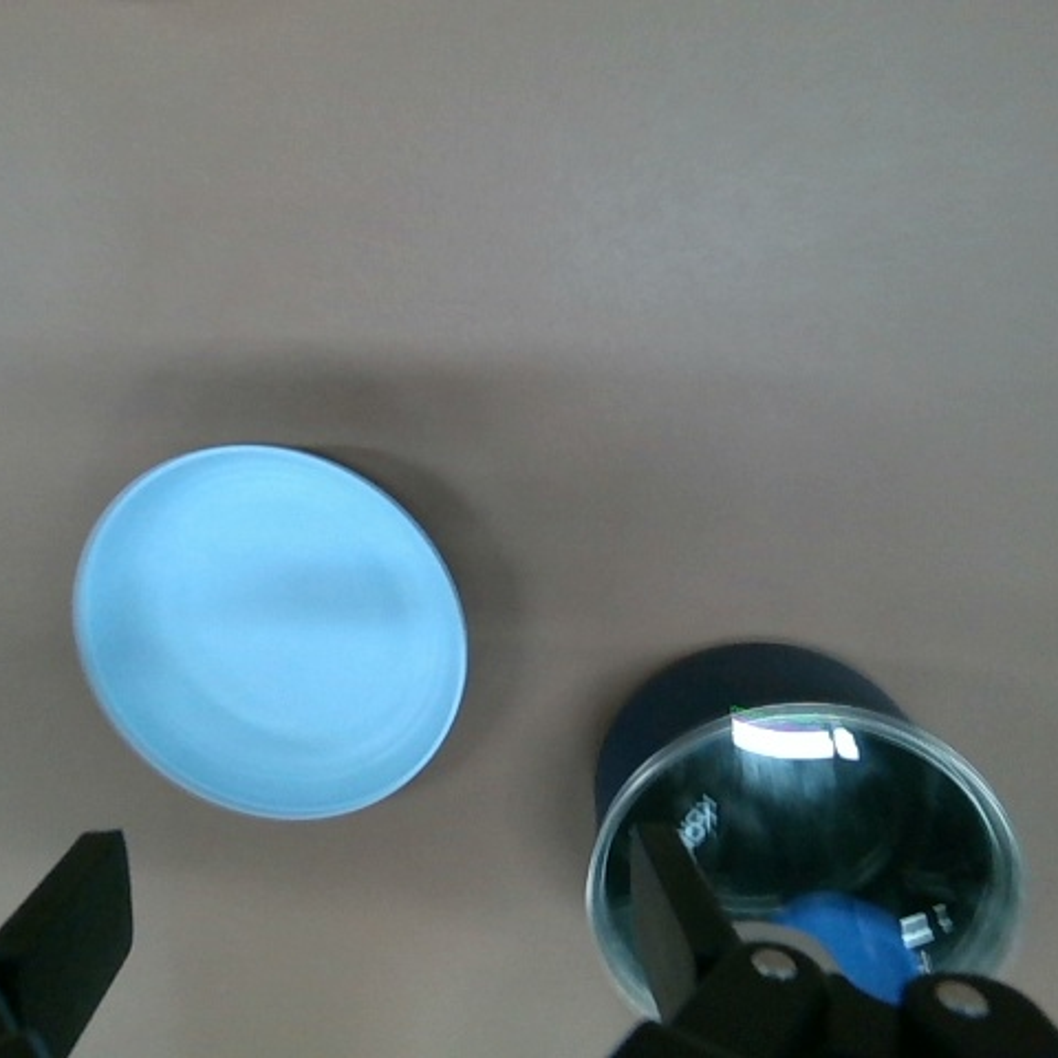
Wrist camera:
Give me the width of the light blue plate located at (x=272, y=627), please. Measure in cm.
Around 20.0 centimeters across.
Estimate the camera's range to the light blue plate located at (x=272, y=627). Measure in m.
It's about 0.444 meters away.
